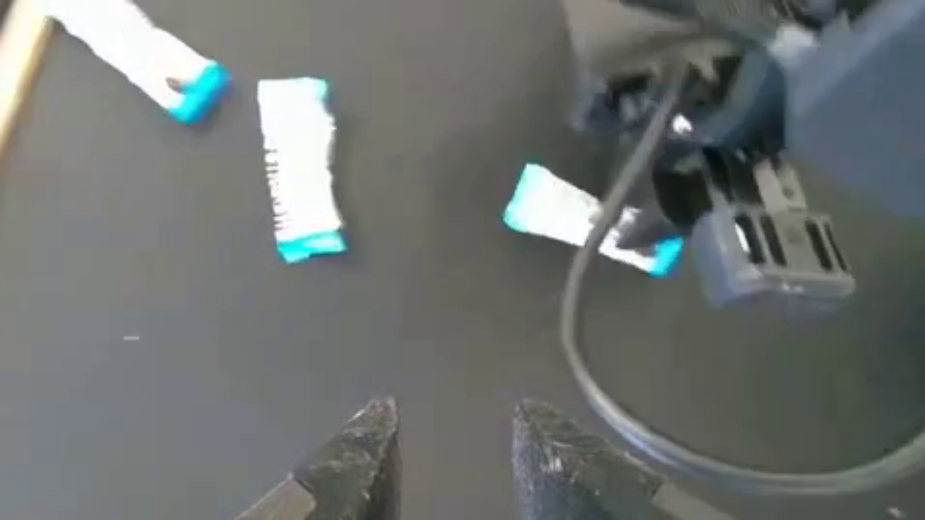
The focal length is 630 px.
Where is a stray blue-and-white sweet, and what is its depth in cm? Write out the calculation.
Position in the image: (180, 78)
Endpoints: (109, 63), (145, 15)
Span in pixels = √((145 − 109)² + (63 − 15)²) = 60 px
True span ≈ 3.0 cm
Distance from the camera = focal length × true span / span in pixels = 630 × 3.0 / 60 = 31.5 cm
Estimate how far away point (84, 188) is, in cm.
32.1
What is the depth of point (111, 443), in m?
0.33
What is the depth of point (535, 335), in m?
0.34
